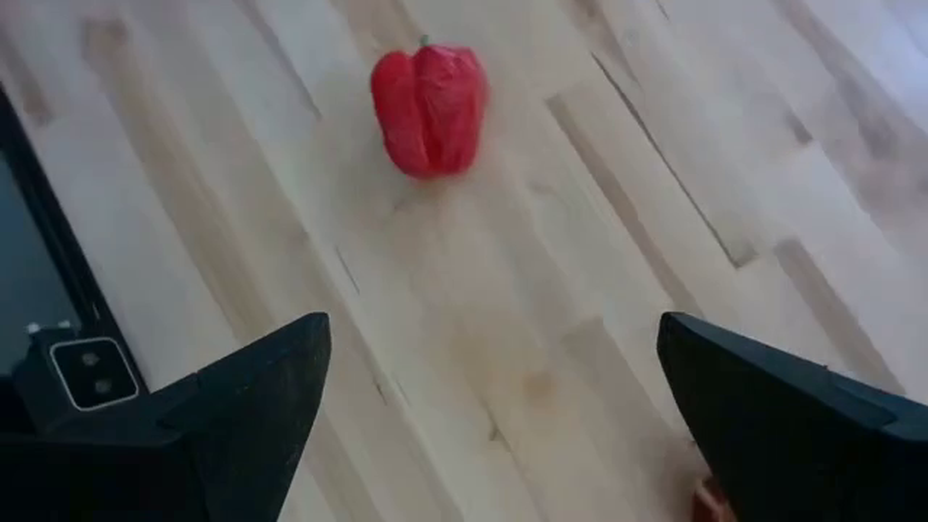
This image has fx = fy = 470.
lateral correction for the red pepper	left
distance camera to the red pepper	25.5cm
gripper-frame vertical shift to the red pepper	5.6cm up
